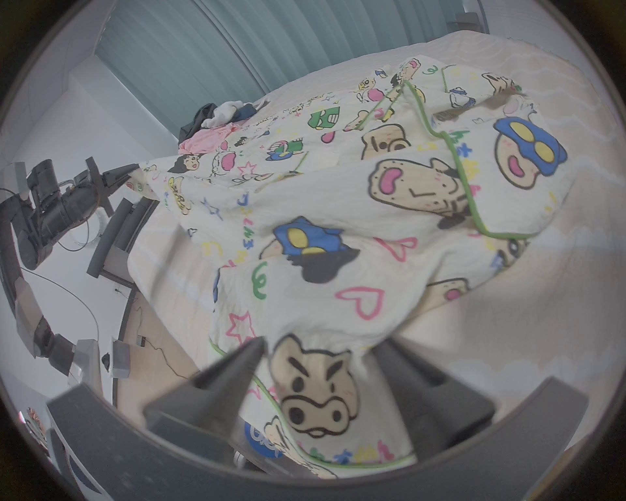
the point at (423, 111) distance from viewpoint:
0.098 meters
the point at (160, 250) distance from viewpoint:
0.297 meters
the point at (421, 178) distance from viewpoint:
0.068 meters
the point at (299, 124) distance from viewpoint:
0.228 meters
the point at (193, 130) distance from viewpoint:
0.465 meters
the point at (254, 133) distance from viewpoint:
0.353 meters
